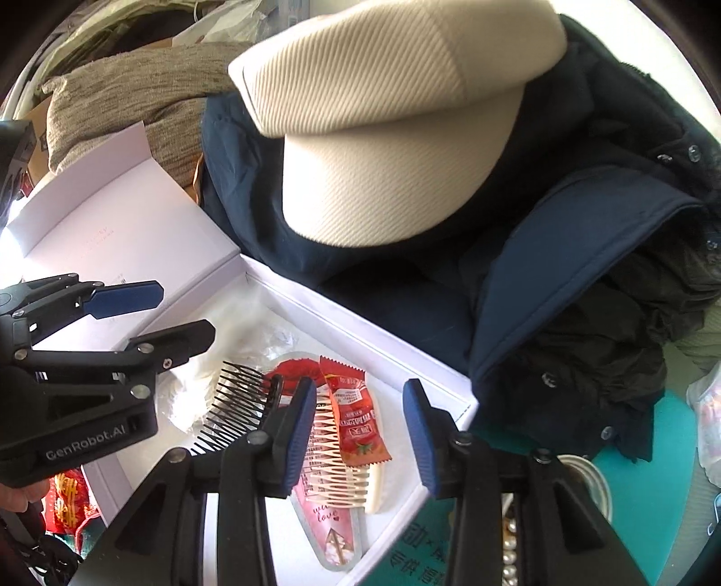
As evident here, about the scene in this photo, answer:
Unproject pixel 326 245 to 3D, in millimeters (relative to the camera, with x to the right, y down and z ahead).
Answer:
(-19, -38, 156)

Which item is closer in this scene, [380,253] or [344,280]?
[380,253]

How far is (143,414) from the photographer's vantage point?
6.8 centimetres

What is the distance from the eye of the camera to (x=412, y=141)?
0.095 meters

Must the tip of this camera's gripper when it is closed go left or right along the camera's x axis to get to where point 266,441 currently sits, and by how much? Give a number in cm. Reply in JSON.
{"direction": "left", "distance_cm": 3.0}

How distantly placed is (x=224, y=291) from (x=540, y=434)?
274 mm

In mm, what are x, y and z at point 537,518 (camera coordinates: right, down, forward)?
(46, 54, 45)

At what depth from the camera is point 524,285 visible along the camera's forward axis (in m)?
0.106

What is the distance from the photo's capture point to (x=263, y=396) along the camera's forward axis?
182 millimetres

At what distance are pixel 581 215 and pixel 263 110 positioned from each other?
0.147 meters

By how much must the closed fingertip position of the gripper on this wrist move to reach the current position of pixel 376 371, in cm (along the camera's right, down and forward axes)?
(1.3, 0.8, 7.5)

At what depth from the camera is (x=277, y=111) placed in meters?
0.091

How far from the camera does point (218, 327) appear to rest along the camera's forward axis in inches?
9.17

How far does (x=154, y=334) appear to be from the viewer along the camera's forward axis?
10.0 centimetres

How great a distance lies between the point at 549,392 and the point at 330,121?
189 mm

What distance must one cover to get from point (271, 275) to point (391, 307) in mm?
103

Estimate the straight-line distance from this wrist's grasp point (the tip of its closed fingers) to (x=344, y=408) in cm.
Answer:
4.9

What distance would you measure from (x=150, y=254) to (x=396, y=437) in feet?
0.849

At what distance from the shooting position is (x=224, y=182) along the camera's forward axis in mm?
187

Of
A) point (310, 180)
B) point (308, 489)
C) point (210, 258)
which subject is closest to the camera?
point (310, 180)

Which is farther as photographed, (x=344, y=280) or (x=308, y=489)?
(x=344, y=280)

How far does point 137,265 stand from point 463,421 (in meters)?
0.280

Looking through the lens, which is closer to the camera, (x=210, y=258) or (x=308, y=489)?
(x=308, y=489)

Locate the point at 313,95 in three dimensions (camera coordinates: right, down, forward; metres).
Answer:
(-0.017, -0.082, 0.081)

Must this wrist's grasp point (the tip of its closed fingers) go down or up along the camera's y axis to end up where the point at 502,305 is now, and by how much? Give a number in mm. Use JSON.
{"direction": "up", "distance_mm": 39}

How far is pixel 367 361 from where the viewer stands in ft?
0.669

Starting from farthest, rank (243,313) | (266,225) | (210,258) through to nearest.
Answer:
(243,313) > (210,258) > (266,225)
